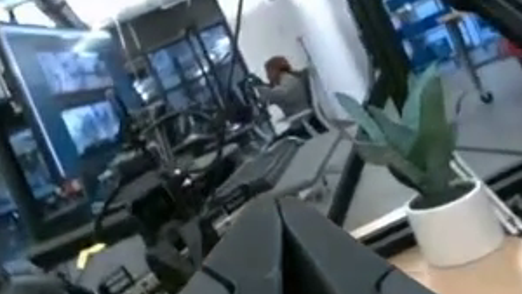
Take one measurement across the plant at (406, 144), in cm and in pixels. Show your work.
True size ≈ 11.2 cm
Edges: (363, 157), (455, 130)
Size in pixels = √((455 - 363)² + (157 - 130)²) = 96 px
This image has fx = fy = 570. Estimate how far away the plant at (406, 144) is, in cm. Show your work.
Distance from the camera = focal length × true size / size in pixels = 570 × 11.2 / 96 = 66.5 cm
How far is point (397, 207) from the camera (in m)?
0.87
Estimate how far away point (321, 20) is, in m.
4.80
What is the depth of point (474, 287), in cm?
59.4
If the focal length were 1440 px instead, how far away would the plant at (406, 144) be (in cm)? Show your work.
Distance from the camera = focal length × true size / size in pixels = 1440 × 11.2 / 96 = 168.0 cm
